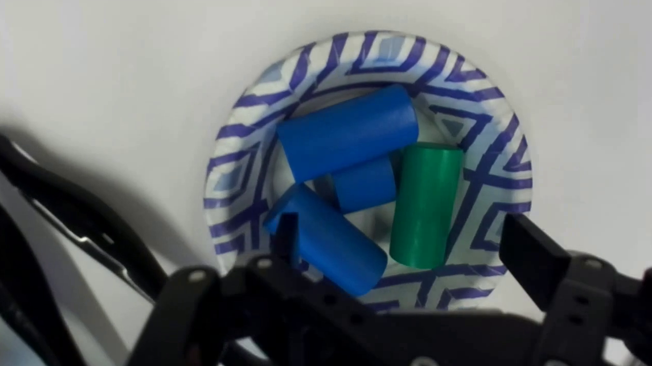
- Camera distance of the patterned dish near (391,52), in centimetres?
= 15.5
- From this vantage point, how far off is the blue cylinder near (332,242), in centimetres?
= 17.9
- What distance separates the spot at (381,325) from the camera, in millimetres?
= 82
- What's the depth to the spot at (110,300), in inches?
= 8.0
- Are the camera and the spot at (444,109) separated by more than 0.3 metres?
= no
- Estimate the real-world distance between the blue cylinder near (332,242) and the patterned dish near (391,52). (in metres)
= 0.089
